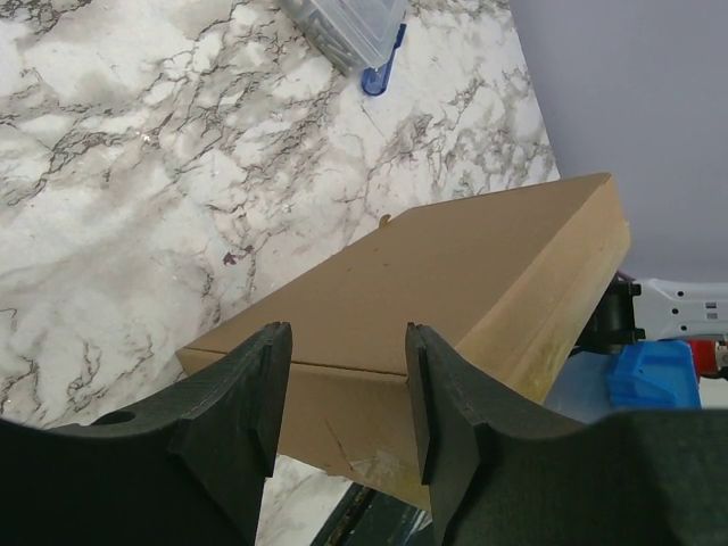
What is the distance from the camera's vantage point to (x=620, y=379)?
32.27 inches

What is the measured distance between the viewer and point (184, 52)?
283mm

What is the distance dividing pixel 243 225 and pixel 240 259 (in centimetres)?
2.4

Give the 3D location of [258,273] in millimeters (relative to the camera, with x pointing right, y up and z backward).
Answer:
(-76, 4, -313)

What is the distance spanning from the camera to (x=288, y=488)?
1.051 feet

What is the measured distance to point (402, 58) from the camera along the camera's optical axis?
447mm

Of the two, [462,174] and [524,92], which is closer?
[462,174]

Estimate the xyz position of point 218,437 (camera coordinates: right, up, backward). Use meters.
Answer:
(-0.026, -0.028, -0.079)

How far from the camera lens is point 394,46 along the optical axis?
1.224ft

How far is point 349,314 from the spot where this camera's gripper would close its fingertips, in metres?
0.081

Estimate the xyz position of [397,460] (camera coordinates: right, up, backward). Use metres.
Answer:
(0.012, -0.071, -0.174)

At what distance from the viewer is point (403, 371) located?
0.523ft

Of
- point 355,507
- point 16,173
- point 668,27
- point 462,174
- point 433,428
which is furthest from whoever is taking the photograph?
point 668,27

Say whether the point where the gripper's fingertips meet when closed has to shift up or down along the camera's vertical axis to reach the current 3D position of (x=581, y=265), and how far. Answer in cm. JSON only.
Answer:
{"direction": "up", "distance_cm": 2.7}

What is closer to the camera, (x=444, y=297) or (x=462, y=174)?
(x=444, y=297)

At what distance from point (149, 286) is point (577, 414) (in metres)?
0.702

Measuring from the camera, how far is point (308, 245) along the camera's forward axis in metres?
0.347

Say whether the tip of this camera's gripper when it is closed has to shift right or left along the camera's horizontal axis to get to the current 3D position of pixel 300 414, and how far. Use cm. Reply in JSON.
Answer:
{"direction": "left", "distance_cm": 2.4}

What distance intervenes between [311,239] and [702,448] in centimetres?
32.8

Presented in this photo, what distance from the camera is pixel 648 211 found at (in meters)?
0.724

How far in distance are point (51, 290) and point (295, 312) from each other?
0.409 ft

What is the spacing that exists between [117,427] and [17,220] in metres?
0.209

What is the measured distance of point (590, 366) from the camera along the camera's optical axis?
793 mm

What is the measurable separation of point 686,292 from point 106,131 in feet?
1.696

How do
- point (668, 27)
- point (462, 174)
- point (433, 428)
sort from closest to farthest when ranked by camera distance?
point (433, 428)
point (462, 174)
point (668, 27)

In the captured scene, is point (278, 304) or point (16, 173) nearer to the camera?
point (16, 173)

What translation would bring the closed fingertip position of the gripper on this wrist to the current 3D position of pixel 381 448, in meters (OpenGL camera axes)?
(0.012, -0.049, -0.028)
